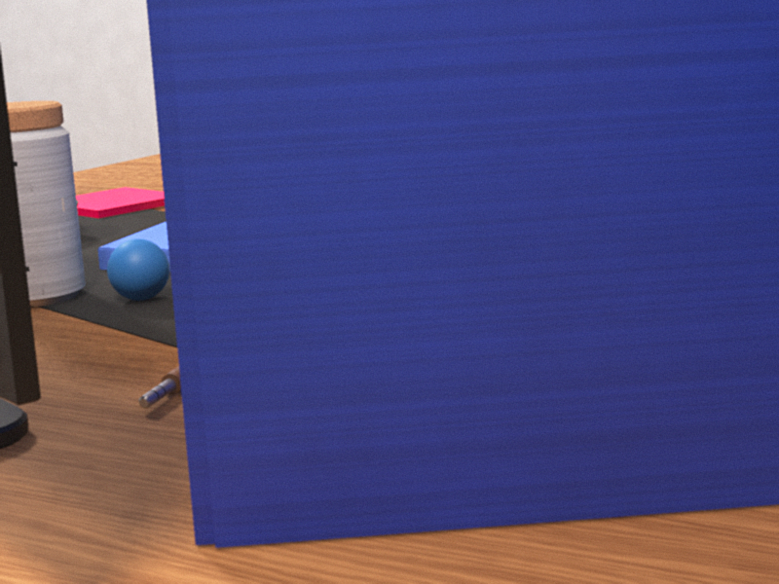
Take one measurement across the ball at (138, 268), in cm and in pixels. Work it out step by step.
Physical size ≈ 3.9 cm
Edge pixels: (138, 238), (138, 300)
Apparent size = 300 − 238 = 62 px
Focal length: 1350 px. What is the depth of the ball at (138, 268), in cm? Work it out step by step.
Distance = focal length × physical size ÷ apparent size = 1350 × 3.9 ÷ 62 = 84.9 cm
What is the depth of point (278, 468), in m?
0.480
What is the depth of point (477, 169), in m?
0.461
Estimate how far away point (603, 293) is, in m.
0.474
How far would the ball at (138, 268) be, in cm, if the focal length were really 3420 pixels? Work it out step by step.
Distance = focal length × physical size ÷ apparent size = 3420 × 3.9 ÷ 62 = 215.1 cm
